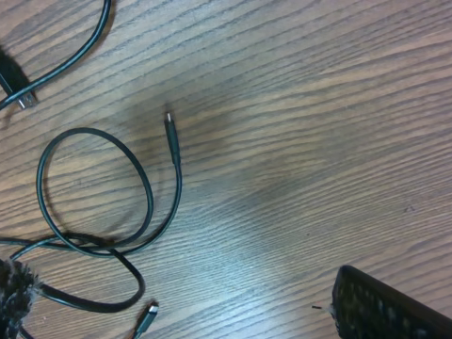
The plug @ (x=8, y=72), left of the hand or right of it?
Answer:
left
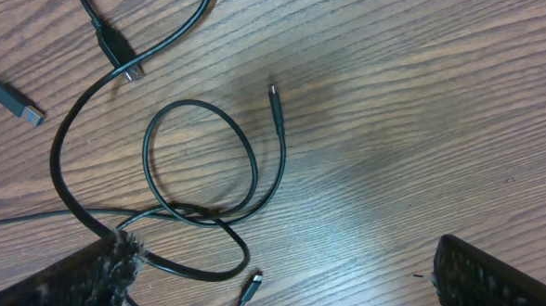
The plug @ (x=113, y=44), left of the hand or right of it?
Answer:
left
